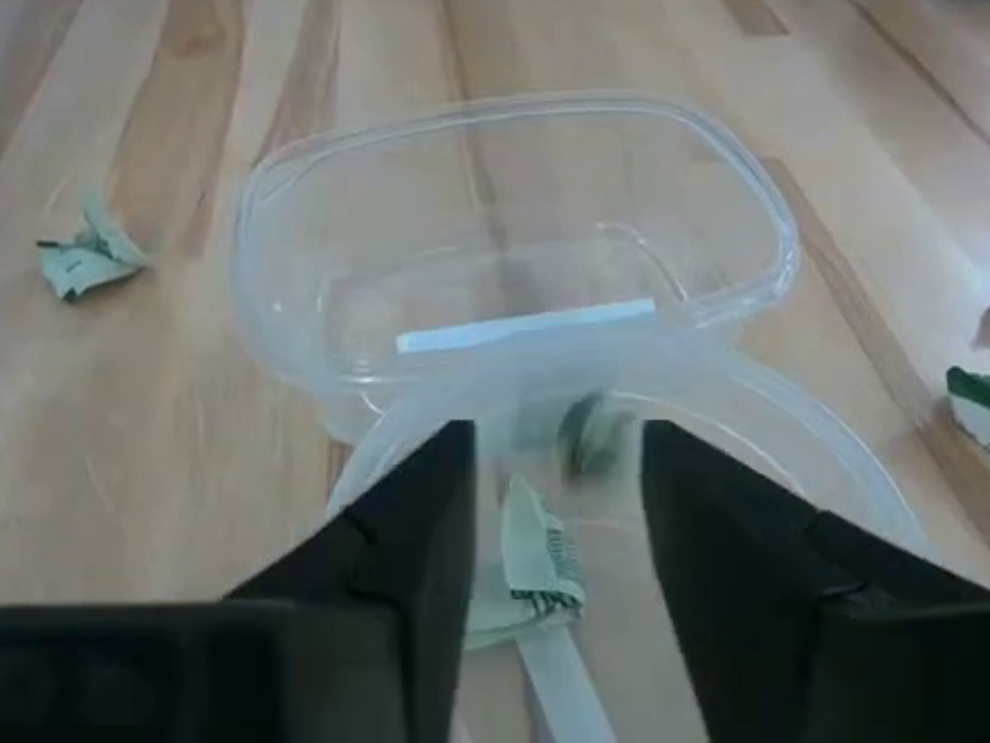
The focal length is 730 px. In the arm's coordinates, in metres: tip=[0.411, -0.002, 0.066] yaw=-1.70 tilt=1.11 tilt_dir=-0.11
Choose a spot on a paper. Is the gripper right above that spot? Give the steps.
Paper: at (97, 259)
Going straight down, the gripper lands at: (564, 648)
Offset right in the image ≈ -0.146 m
Offset up in the image ≈ 0.118 m
Image right, in the arm's axes = (cos(yaw), sin(yaw)) = (cos(-1.70), sin(-1.70)) = (-0.129, -0.992)
Image up, in the arm's axes = (-sin(yaw), cos(yaw)) = (0.992, -0.129)
Move = offset right × image right + offset up × image up = -0.146 × (-0.129, -0.992) + 0.118 × (0.992, -0.129) = (0.136, 0.130) m
Target = tip + move = (0.411, -0.002) + (0.136, 0.130) = (0.547, 0.128) m
Length of the move = √(0.136² + 0.130²) = 0.188 m
Lined up (within 0.02 m)? 0.188 ≥ 0.02, so no
